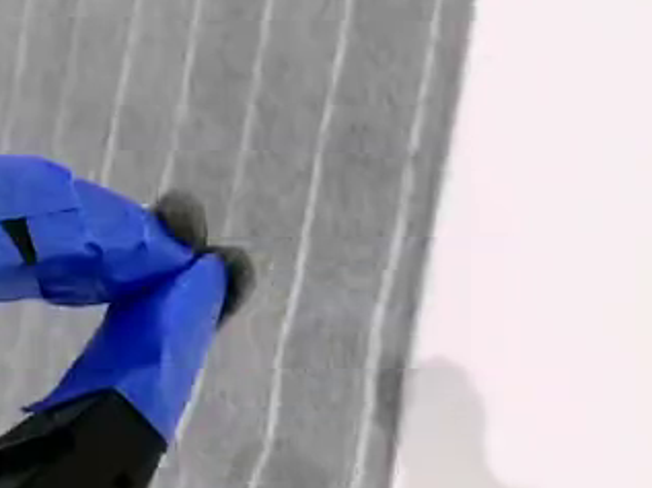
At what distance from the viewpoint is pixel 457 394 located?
0.194m

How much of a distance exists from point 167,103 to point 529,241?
0.320 ft

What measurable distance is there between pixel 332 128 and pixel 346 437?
6.7 centimetres

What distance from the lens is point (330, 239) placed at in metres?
0.206

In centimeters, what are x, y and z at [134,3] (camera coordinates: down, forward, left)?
(-6.4, 24.0, 5.1)

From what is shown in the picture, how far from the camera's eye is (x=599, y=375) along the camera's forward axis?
0.178 metres

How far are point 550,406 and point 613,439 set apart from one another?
0.013 m

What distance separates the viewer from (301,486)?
0.205 metres

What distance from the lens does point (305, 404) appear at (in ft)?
0.675

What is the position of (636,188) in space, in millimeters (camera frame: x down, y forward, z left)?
(-11, 176, -58)

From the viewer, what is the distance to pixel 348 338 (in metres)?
0.202

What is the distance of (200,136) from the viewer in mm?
225

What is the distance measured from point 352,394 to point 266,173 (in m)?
0.054

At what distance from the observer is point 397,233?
0.653 feet

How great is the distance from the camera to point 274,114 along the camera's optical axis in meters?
0.214

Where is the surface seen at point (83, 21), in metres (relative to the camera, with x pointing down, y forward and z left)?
(-0.061, 0.250, 0.067)

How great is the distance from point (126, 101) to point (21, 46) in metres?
0.049
